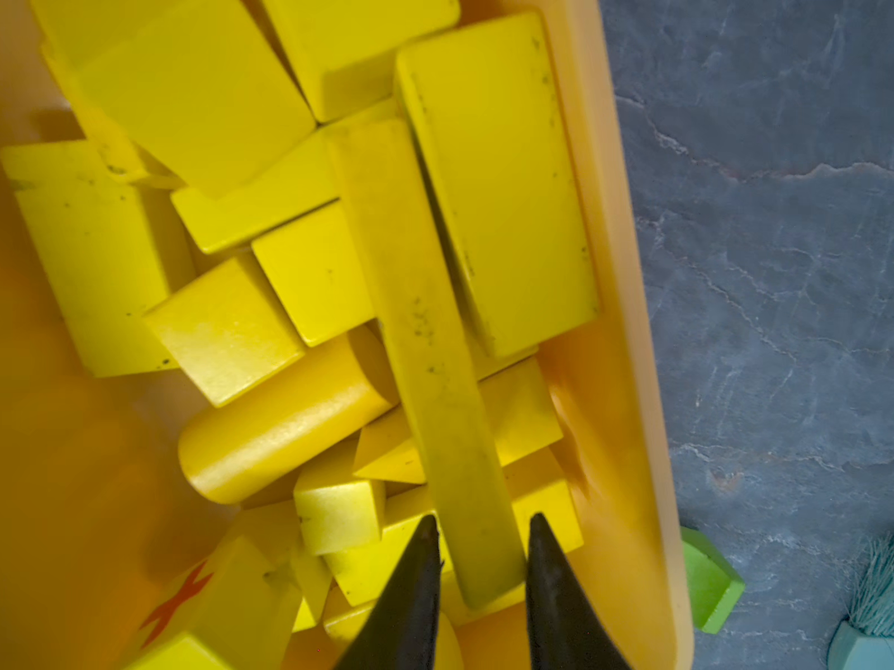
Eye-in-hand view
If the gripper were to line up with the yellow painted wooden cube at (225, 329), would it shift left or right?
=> left
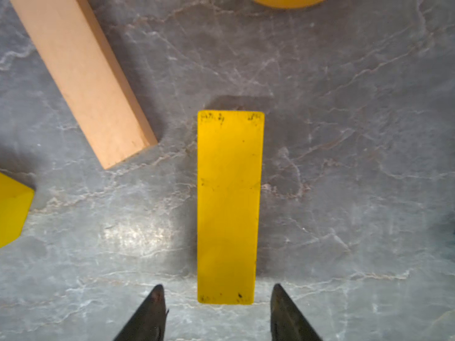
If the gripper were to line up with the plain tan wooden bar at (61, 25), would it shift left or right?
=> left
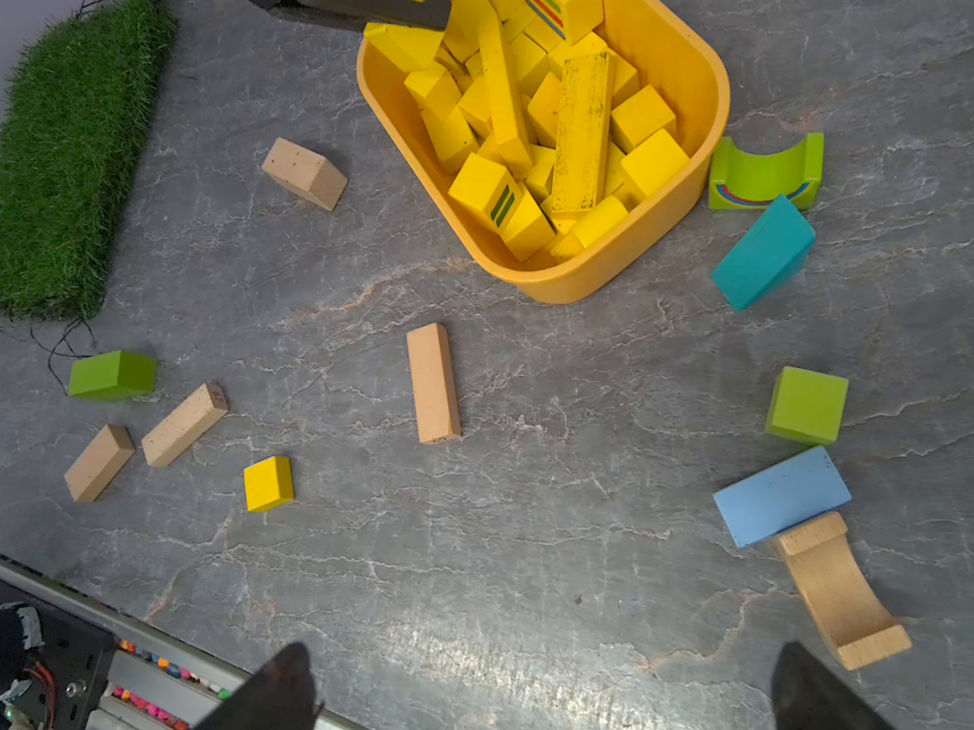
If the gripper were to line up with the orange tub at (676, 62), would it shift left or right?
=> right
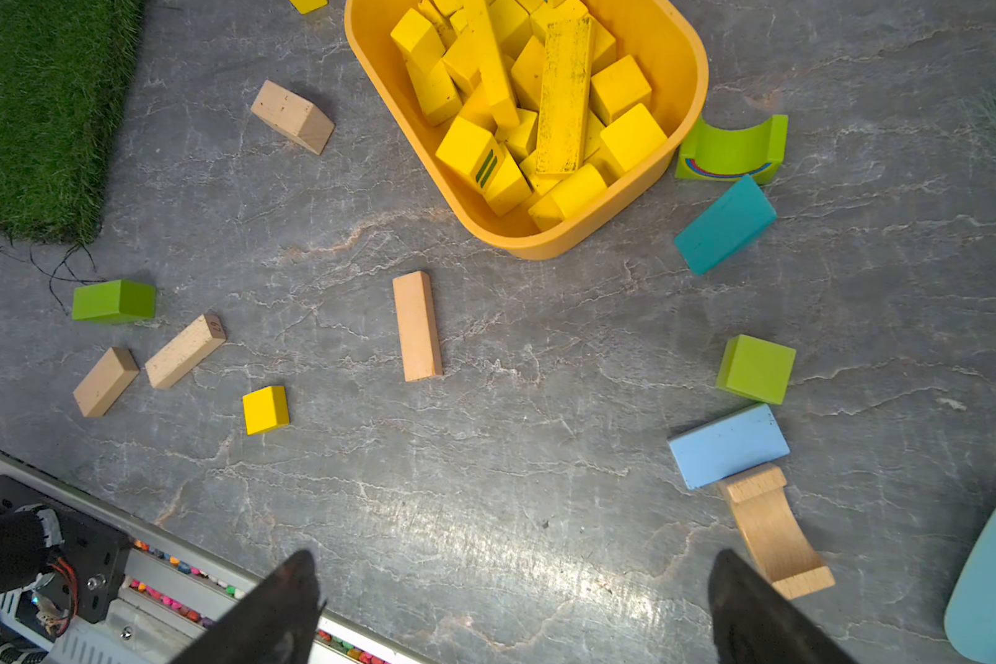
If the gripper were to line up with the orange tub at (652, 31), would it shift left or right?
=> right
